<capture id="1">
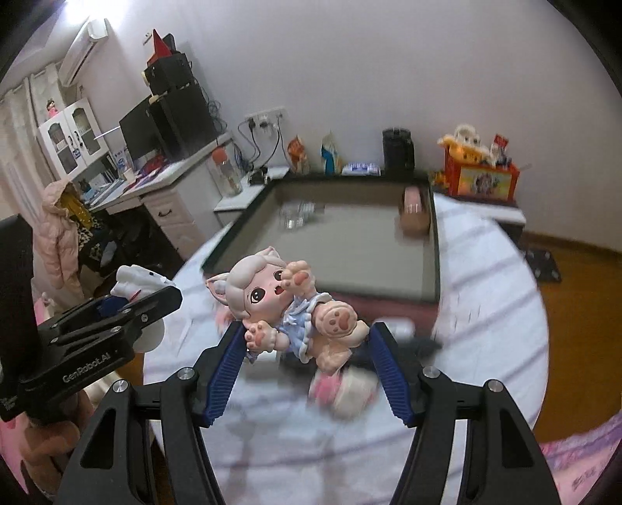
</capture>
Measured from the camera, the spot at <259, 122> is 1.11m away.
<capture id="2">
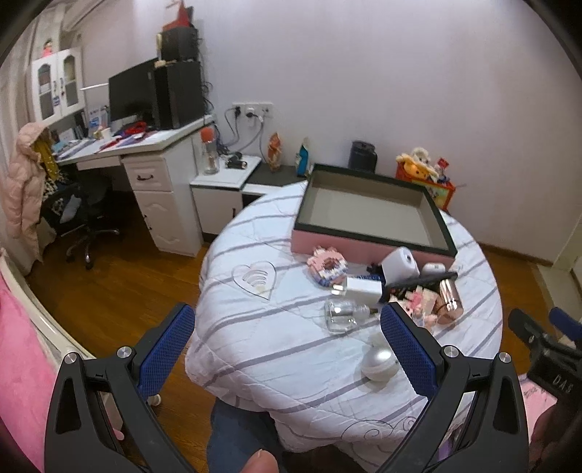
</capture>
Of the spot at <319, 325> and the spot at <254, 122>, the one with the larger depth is the spot at <254, 122>.
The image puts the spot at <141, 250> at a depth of 1.34m.
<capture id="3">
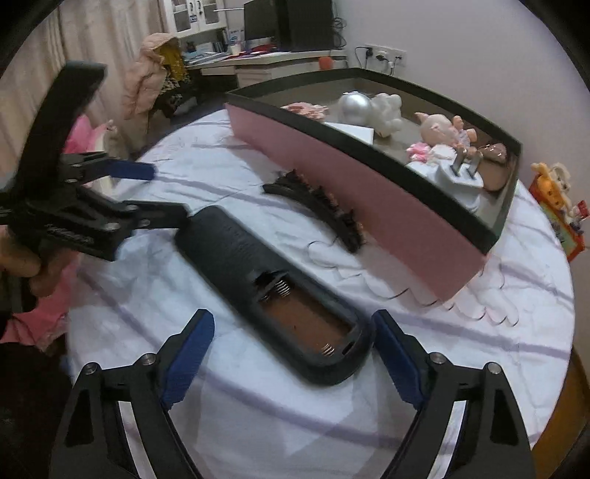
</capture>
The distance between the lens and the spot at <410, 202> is 0.11m.
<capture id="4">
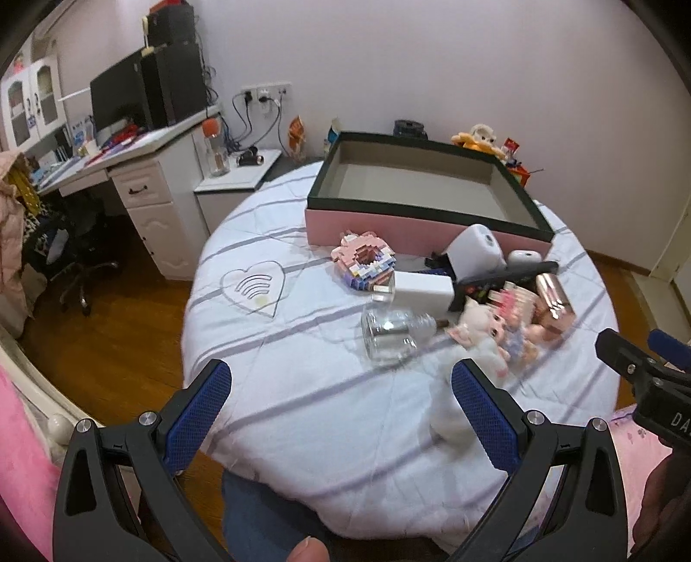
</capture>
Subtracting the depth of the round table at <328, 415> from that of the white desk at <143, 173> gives 0.57m.
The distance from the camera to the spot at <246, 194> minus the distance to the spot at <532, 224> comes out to 0.72m.
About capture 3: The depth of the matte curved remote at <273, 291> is 0.12m.
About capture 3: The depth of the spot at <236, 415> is 0.09m.
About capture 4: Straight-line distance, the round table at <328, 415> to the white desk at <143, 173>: 1.05m.
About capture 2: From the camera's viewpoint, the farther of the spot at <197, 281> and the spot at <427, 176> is the spot at <197, 281>.
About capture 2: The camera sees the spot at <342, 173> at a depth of 0.50m.
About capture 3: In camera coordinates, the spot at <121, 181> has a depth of 0.22m.
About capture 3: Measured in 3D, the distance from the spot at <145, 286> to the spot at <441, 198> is 0.18m.
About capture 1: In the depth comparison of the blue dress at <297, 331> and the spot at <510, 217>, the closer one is the blue dress at <297, 331>.
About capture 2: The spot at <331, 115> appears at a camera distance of 1.11m.
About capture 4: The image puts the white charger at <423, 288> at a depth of 0.21m.
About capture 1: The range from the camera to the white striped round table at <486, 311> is 0.21m.
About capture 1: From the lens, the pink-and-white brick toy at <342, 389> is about 0.18m away.
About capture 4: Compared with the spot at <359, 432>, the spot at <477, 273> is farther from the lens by 0.05m.
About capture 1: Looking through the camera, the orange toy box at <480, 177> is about 0.74m away.
